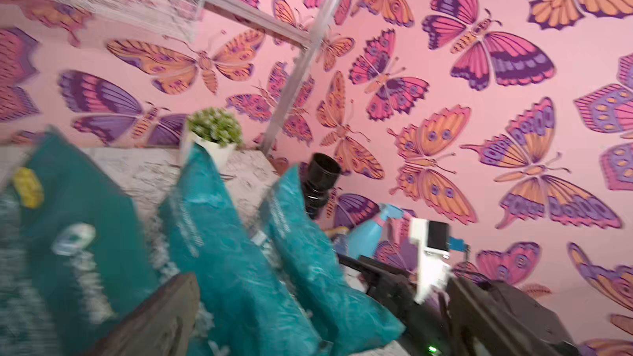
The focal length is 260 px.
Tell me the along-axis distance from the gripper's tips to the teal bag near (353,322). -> 7.4 centimeters.
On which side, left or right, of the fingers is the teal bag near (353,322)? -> Right.
